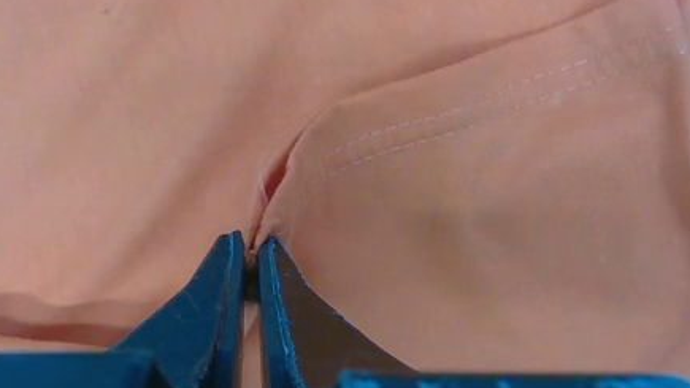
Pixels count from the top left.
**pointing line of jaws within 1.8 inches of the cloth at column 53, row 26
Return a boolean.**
False

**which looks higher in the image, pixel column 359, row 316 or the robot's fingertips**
The robot's fingertips

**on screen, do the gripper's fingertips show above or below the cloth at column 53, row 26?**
Below

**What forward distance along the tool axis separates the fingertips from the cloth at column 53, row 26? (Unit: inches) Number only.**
3.2

